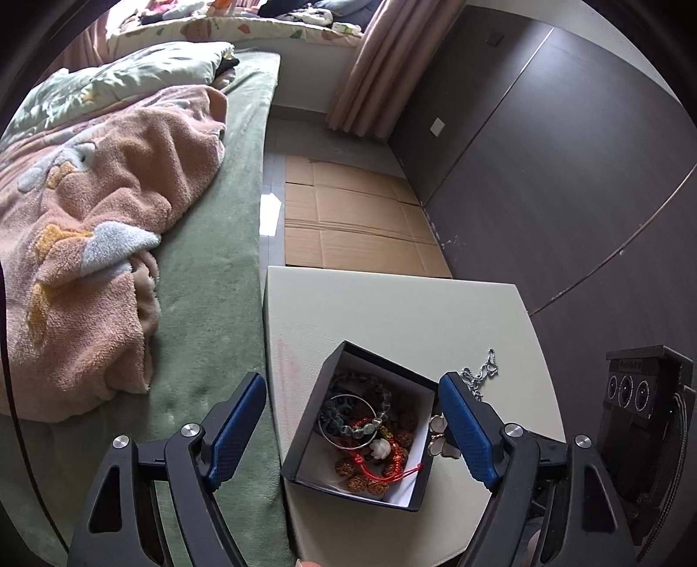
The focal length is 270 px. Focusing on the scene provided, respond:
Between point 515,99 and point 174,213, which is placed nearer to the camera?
point 174,213

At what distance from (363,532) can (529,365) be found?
1.149ft

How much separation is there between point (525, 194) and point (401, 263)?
547mm

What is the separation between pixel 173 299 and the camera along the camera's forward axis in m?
0.226

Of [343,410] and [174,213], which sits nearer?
[343,410]

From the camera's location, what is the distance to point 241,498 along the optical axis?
0.541 ft

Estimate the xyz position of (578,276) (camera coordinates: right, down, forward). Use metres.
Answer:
(0.655, -0.077, 0.563)

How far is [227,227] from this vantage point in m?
0.293

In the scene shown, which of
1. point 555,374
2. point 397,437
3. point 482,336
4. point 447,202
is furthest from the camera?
point 447,202

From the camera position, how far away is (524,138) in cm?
67.6

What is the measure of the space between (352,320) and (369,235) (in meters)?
0.806

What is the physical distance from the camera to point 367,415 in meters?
0.218

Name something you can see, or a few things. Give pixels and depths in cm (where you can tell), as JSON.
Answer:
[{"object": "dark wall", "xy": [566, 175]}, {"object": "open black jewelry box", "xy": [418, 495], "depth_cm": 16.5}, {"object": "pale table", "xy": [392, 314], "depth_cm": 31.7}, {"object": "green bed", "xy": [209, 314], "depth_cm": 23.6}, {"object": "dark bead bracelet", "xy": [344, 412]}, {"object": "silver ball chain", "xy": [482, 375]}]

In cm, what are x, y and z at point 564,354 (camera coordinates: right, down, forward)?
(63.4, 15.2, 59.8)

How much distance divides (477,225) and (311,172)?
76.8 cm

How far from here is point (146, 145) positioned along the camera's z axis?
0.719ft

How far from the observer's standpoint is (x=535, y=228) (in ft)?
2.304

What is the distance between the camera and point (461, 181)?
100.8cm
